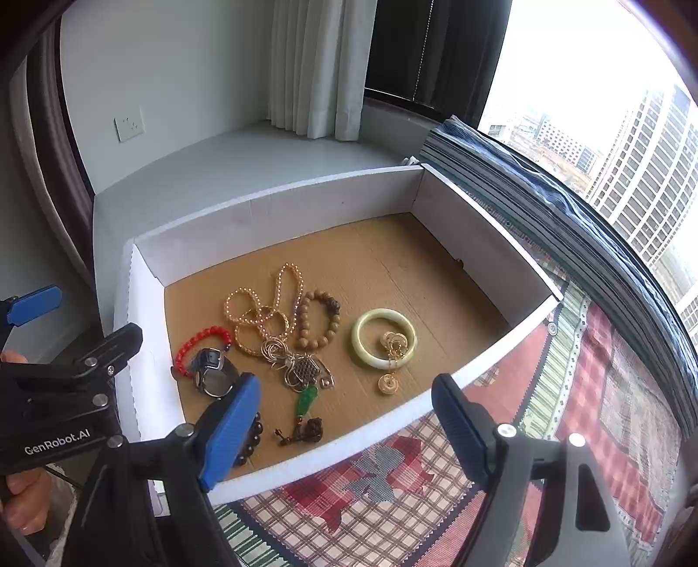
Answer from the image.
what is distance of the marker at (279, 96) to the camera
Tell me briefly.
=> I don't see the marker anywhere in the frame.
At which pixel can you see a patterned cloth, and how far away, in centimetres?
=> (567, 392), 29.5 centimeters
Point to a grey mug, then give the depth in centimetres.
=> I can't tell, because I don't see any grey mug.
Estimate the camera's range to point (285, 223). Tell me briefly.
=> I'd say 37.9 centimeters.
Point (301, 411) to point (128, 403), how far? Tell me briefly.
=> Estimated: 17.4 centimeters.
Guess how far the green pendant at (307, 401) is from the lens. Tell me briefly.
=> The depth is 26.9 centimeters.
